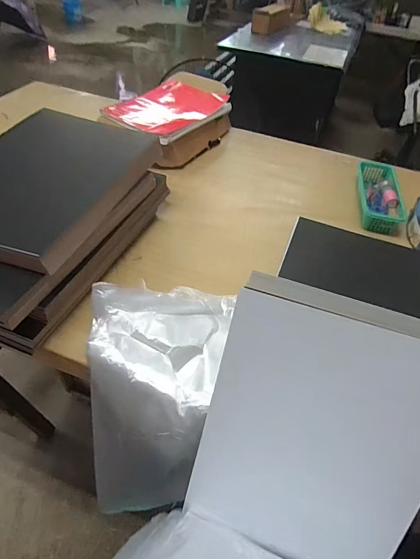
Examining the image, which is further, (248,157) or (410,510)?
(248,157)

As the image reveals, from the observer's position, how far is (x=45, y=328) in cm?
51.2

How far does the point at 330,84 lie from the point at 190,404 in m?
2.53

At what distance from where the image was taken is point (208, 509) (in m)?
0.49

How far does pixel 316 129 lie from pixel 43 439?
2475 millimetres

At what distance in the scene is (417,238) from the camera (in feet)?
2.46

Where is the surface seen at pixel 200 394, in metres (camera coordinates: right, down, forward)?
(-0.013, 0.155, 0.477)

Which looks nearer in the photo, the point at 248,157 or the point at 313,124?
the point at 248,157

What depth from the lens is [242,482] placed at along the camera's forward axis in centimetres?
46.7

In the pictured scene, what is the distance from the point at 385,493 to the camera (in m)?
0.41

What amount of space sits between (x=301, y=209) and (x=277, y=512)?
60.3 centimetres

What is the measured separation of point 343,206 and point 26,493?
4.492 ft

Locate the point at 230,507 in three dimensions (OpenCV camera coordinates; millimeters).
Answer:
(27, 307, 479)

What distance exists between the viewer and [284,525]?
18.34 inches

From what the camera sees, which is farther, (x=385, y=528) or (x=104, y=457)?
(x=104, y=457)

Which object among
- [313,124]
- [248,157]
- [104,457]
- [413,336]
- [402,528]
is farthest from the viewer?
[313,124]

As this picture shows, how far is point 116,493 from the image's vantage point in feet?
1.64

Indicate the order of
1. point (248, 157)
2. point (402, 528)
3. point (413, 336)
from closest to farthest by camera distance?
point (413, 336) < point (402, 528) < point (248, 157)

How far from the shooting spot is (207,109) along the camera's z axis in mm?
1005

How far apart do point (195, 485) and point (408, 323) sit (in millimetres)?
342

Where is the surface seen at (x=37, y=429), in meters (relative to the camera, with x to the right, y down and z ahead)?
(-0.633, 0.551, 1.301)

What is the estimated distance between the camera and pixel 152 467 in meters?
0.50

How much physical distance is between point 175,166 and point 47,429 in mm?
1076
